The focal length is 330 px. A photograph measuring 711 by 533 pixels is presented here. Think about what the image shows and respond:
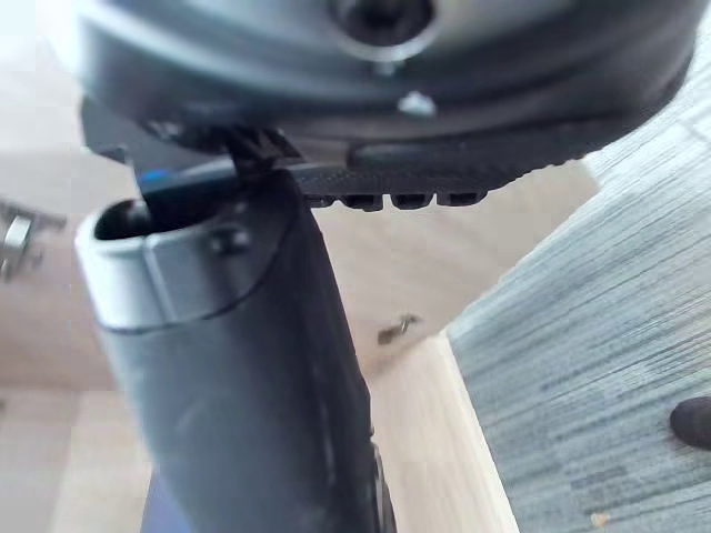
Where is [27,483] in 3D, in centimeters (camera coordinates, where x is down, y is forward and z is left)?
(31.0, 47.8, 49.2)

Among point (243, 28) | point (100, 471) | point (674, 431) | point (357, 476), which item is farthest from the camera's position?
point (100, 471)

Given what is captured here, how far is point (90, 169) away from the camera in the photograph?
288 millimetres

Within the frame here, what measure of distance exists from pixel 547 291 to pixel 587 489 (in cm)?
31.0

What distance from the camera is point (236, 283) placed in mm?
51

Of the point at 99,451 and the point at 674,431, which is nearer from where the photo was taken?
the point at 674,431

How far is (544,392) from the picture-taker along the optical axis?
22.73 inches

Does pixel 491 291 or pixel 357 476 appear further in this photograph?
pixel 491 291

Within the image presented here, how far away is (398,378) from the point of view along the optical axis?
29.06 inches

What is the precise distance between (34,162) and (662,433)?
766 millimetres

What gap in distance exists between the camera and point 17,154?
262 mm

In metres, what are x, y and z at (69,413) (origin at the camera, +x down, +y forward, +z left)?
(0.234, 0.554, 0.486)

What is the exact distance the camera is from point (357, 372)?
3.04 inches

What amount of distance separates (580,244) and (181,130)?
2.214ft

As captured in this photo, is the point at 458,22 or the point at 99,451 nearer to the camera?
the point at 458,22

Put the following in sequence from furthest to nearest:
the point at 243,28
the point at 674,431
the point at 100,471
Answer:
the point at 100,471 > the point at 674,431 > the point at 243,28

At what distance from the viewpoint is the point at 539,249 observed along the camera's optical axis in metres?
0.644

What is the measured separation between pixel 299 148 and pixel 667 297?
0.623 m

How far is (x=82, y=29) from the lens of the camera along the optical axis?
48 mm

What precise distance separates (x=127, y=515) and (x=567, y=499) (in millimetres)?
689

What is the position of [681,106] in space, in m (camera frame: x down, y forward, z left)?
(-0.263, 0.523, -0.502)

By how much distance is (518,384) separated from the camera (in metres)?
0.612

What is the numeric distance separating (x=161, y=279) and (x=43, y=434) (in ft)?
2.334
